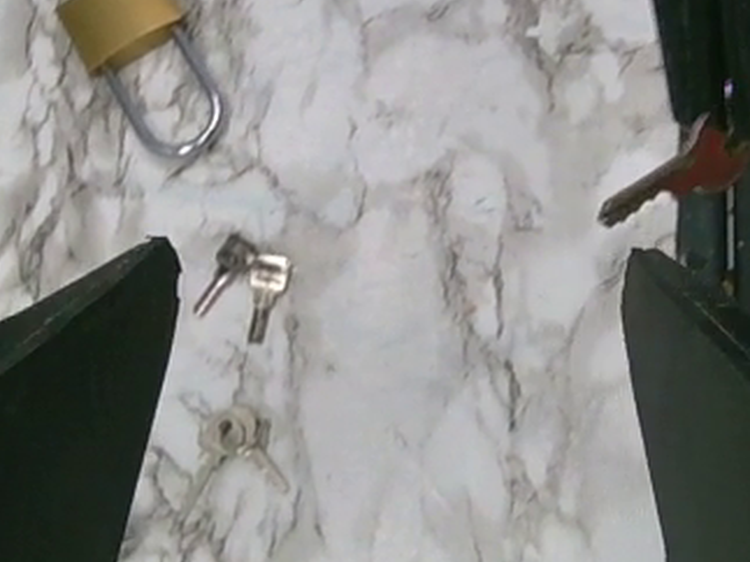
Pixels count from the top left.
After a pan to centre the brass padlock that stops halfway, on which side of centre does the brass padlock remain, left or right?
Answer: left
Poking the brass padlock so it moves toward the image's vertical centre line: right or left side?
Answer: left
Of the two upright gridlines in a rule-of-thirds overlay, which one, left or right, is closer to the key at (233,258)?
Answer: left
